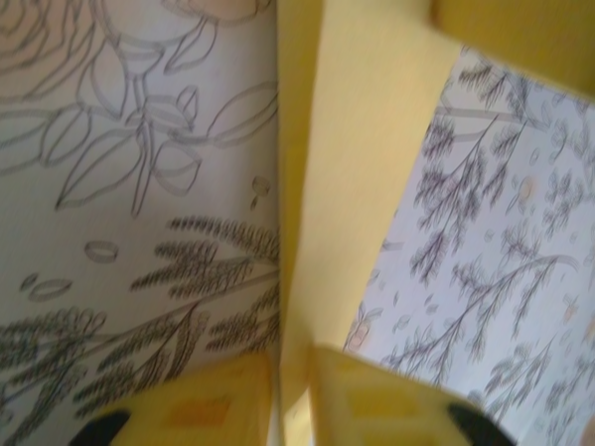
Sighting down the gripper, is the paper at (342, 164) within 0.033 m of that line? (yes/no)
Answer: no
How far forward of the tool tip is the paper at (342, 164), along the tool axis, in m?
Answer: 0.017 m
